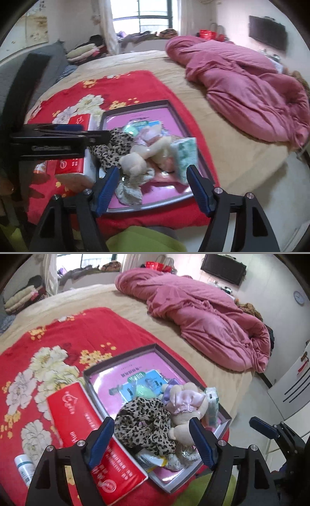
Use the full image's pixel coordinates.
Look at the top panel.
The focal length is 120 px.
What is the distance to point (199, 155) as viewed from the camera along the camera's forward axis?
0.800 ft

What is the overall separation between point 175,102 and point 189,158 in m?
0.274

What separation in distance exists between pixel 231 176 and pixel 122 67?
3.429ft

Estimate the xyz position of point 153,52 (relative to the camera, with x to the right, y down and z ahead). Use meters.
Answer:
(-0.001, -1.142, 1.354)

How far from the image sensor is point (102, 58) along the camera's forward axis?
53.26 inches

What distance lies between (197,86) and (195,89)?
5.0 cm

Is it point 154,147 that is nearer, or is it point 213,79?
point 154,147

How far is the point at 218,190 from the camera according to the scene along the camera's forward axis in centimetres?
7.8

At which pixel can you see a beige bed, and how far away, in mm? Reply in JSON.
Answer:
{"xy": [223, 140], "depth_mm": 310}

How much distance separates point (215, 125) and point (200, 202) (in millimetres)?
326

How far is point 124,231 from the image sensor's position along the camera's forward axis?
6.65 inches

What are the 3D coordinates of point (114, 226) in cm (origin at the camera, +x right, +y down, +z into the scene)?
(-7.7, 17.8, 17.3)

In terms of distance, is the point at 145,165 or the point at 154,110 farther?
the point at 154,110

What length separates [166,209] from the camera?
0.195 m

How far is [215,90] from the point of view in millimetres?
384

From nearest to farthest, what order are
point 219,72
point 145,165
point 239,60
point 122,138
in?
point 145,165 < point 122,138 < point 219,72 < point 239,60

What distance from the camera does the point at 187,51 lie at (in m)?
0.698

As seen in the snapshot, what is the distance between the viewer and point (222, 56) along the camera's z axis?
1.711 ft
